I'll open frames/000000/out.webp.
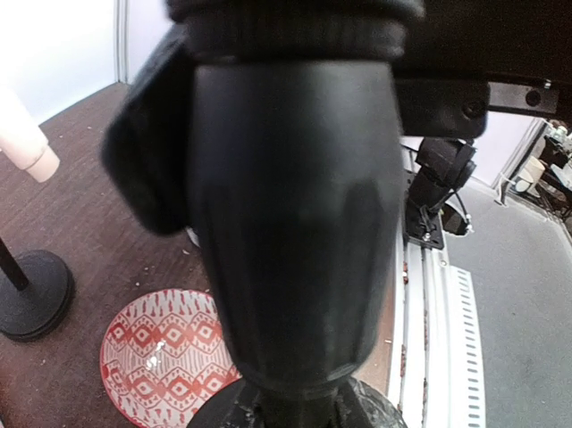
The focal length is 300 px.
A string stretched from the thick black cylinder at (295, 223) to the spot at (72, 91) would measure 77.3 centimeters.
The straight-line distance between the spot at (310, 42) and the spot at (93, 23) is 79.3 centimeters.
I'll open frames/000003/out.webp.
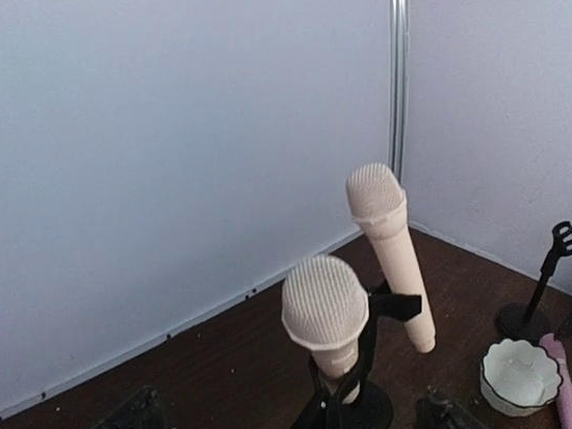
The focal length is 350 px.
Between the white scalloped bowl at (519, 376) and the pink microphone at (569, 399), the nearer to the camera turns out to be the pink microphone.
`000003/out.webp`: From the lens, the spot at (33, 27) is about 33.6 centimeters away.
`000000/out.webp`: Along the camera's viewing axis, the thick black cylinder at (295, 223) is 3.7 centimeters out.
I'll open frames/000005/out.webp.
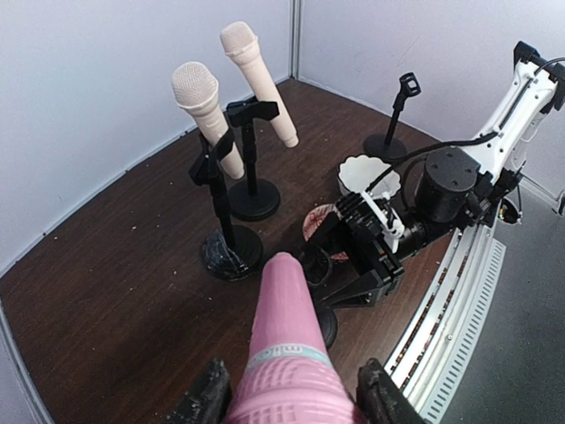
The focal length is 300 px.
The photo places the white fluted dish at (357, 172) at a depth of 64.2 centimeters.
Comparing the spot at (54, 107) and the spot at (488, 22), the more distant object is the spot at (488, 22).
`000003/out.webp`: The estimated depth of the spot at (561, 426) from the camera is 33.8 centimeters.
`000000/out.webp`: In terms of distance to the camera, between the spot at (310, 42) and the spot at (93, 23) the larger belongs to the spot at (93, 23).
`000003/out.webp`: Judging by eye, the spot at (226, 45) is 53.4 centimeters from the camera.
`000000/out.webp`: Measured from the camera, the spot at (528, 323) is 34.5 centimeters away.
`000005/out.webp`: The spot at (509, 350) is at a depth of 40.2 centimeters.
